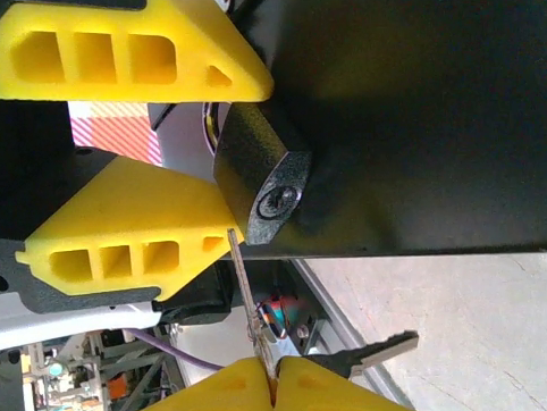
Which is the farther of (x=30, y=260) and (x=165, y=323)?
(x=165, y=323)

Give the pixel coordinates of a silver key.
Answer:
(246, 283)

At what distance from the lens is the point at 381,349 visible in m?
0.11

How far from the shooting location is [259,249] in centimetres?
13.9

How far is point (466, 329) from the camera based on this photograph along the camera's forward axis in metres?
0.29

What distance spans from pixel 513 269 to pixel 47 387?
3581 millimetres

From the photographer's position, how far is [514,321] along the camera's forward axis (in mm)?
257

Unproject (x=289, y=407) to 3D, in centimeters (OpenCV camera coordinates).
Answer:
(0.3, 3.2, 7.0)

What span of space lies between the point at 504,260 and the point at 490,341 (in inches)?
2.08

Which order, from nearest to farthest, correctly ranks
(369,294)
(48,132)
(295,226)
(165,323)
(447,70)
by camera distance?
(447,70), (295,226), (48,132), (369,294), (165,323)

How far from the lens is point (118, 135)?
67.8 centimetres

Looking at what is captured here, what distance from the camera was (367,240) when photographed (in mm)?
92

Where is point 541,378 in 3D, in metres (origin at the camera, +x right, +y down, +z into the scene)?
(0.149, 0.096, 0.245)

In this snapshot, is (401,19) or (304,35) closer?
(401,19)

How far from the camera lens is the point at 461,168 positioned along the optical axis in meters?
0.07

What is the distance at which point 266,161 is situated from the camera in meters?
0.11
